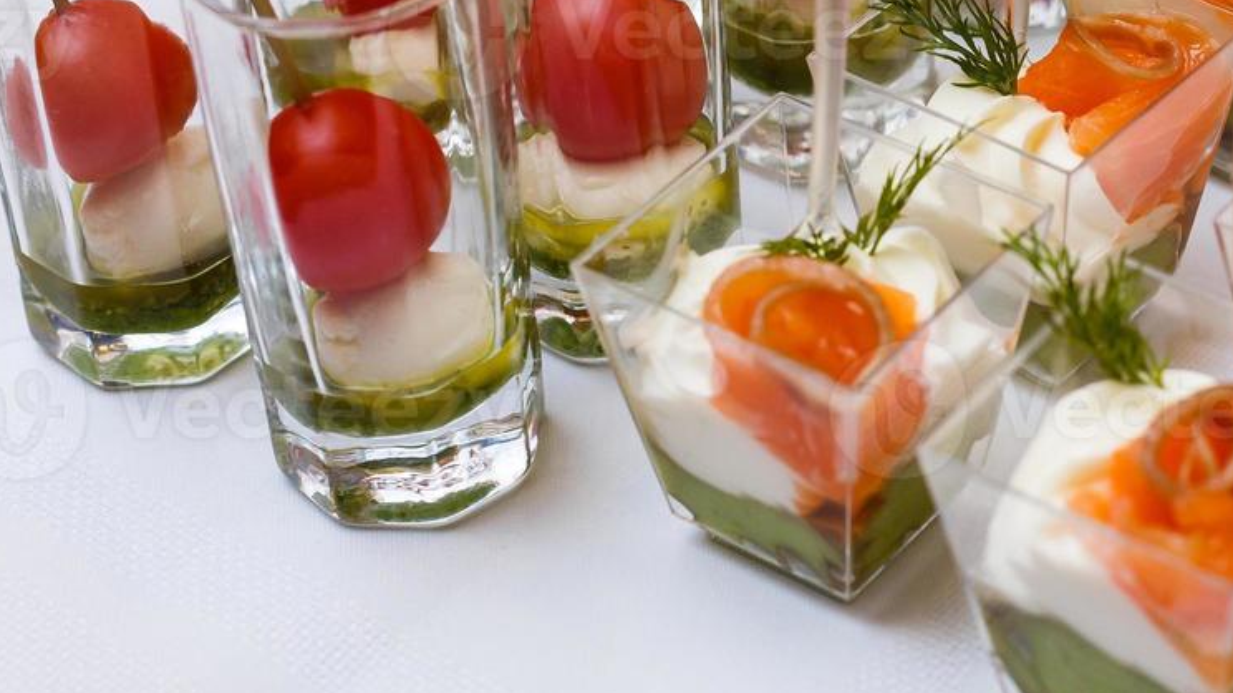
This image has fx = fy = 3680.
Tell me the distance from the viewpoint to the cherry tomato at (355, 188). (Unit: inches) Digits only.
18.7
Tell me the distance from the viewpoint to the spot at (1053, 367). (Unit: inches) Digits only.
19.1
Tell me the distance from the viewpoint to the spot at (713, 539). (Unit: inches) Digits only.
20.0
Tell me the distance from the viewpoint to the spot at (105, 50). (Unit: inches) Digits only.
19.8
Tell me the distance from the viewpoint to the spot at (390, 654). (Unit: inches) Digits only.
19.4
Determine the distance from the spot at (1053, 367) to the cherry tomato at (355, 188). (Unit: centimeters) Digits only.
9.4
